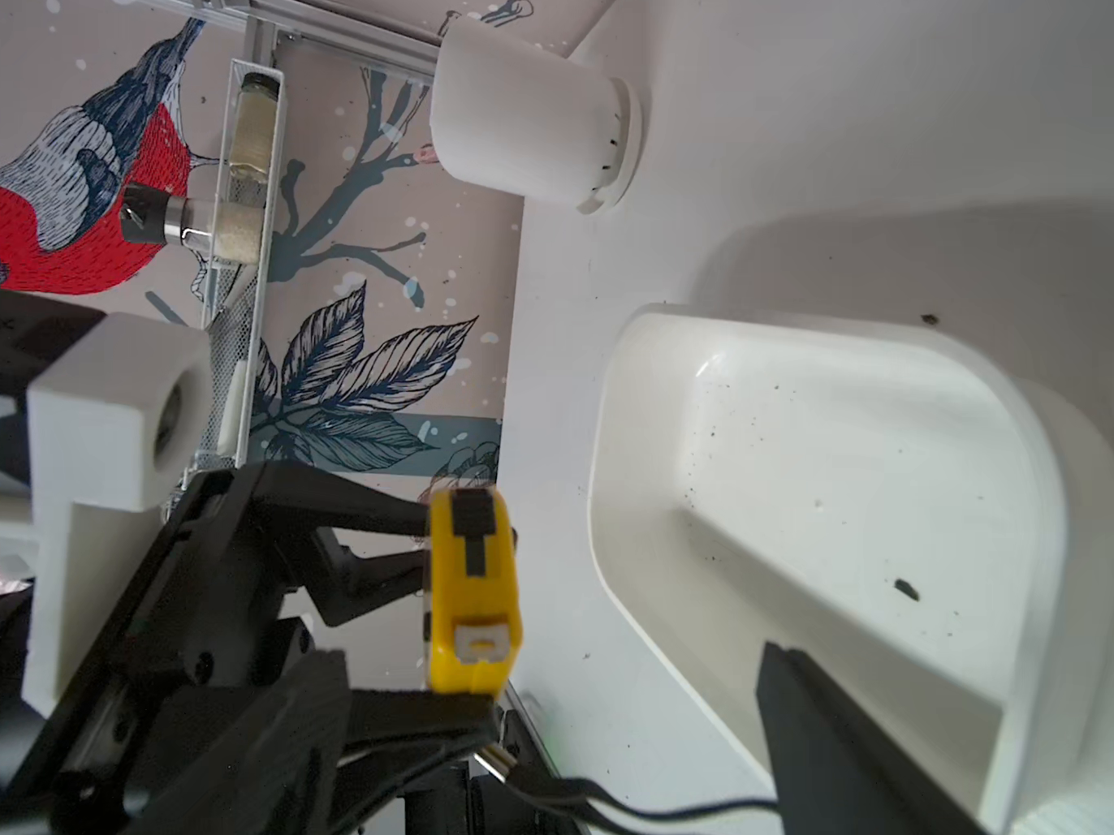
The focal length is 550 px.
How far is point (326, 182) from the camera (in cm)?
74.5
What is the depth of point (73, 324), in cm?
11.6
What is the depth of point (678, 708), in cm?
35.9
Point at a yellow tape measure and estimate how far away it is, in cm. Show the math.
Position in the image: (473, 587)
Edge pixels: (429, 591), (517, 591)
Apparent size = 517 - 429 = 88 px
Physical size ≈ 2.2 cm
Distance from the camera = focal length * physical size / apparent size = 550 * 2.2 / 88 = 13.8 cm
